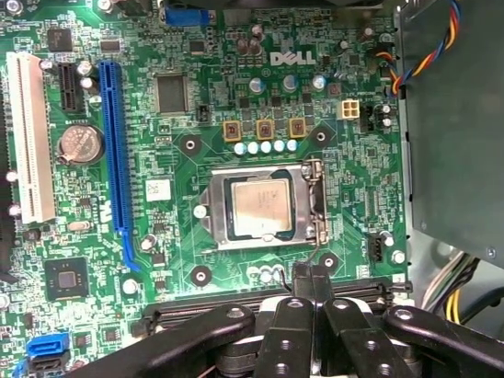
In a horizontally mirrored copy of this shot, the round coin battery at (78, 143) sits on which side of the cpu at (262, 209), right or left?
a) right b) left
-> a
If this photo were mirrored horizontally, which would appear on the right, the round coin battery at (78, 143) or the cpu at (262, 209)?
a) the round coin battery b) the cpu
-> a
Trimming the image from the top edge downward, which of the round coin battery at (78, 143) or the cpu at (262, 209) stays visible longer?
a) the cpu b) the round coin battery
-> a
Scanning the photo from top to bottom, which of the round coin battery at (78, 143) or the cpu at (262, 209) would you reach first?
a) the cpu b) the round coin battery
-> b
